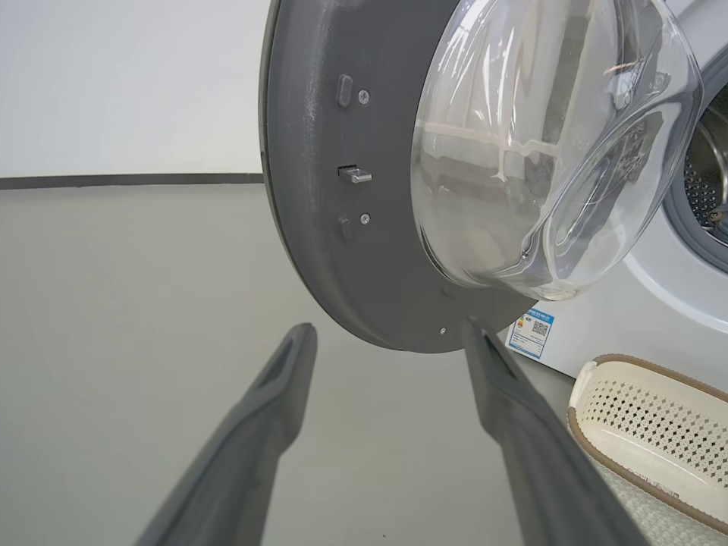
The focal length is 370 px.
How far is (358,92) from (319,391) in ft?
1.851

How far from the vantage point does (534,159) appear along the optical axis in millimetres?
237

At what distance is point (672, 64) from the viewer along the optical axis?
24.1 centimetres

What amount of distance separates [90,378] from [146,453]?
0.740 feet

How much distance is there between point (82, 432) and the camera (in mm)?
623

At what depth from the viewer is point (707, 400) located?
0.487 m

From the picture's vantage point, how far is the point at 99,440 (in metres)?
0.611

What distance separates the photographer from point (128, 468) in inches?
22.44

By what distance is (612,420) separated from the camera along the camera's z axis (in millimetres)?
582

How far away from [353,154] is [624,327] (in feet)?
1.837

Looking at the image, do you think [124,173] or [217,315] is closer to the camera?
[217,315]

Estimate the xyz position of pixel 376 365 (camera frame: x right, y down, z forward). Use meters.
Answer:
(0.025, 0.177, 0.718)

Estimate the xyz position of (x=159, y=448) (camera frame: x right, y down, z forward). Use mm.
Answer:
(-310, 268, 594)

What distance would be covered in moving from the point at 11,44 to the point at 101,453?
1.531 metres

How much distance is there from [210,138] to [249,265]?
2.489 ft

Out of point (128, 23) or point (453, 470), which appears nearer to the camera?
point (453, 470)

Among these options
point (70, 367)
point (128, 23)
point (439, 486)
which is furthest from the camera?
point (128, 23)

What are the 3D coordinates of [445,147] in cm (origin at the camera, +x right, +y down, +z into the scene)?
(5.5, -8.6, 24.7)

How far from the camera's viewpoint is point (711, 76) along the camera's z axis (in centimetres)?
37.7

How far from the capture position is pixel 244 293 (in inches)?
36.49

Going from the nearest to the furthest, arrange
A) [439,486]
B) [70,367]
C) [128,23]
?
[439,486], [70,367], [128,23]

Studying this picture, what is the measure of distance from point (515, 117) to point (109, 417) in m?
0.746
